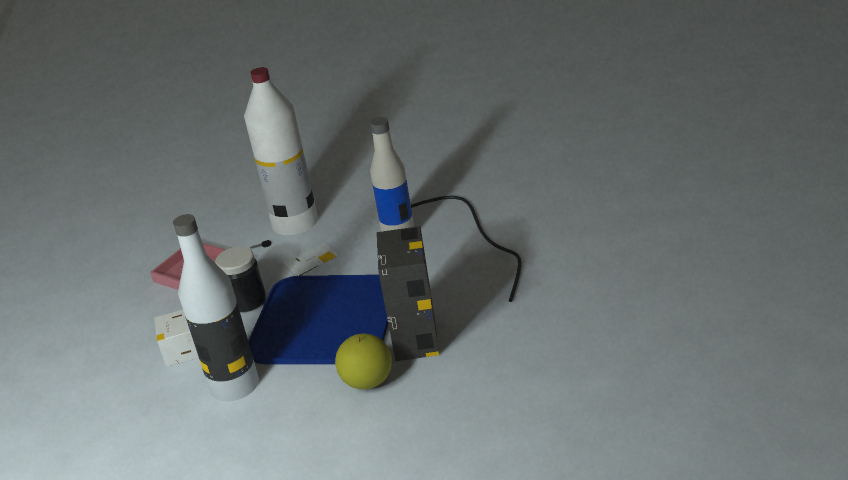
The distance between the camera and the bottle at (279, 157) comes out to 1.82 m.
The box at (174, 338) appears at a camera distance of 1.62 m.
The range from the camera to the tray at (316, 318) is 1.69 m.
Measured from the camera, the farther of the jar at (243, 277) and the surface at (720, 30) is the surface at (720, 30).
